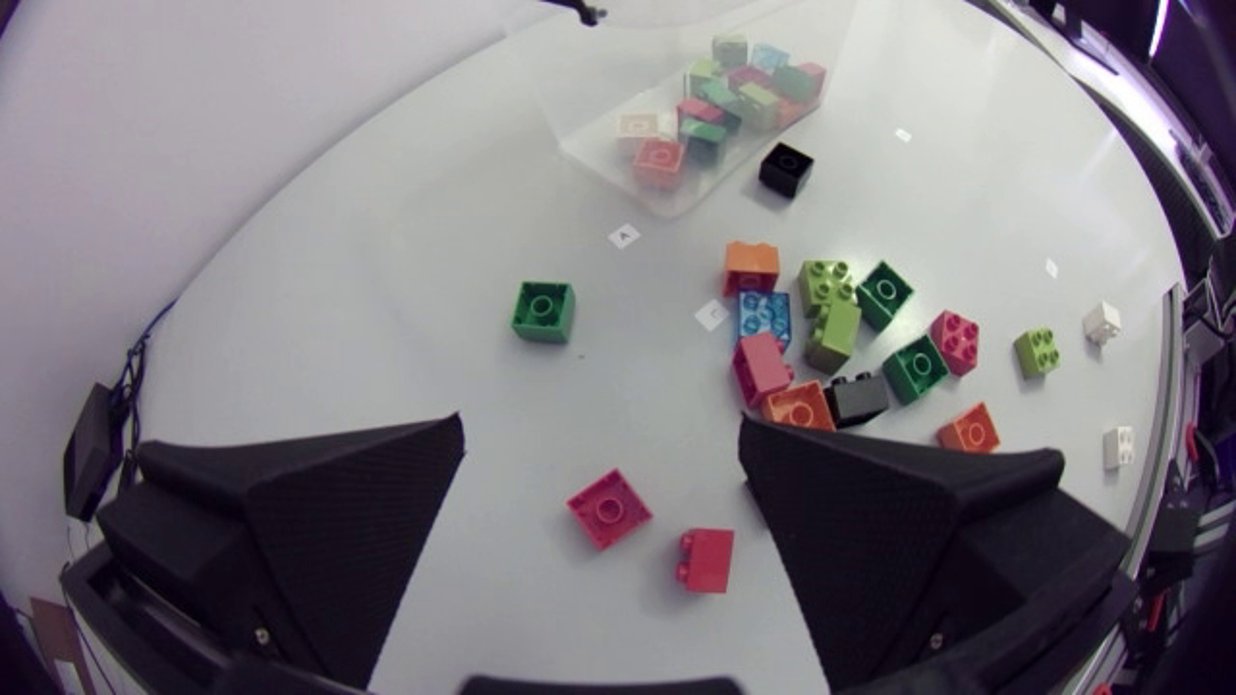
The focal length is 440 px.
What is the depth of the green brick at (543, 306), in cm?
27.6
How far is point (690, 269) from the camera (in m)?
0.283
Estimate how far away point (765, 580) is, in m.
0.189
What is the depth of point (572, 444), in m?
0.241
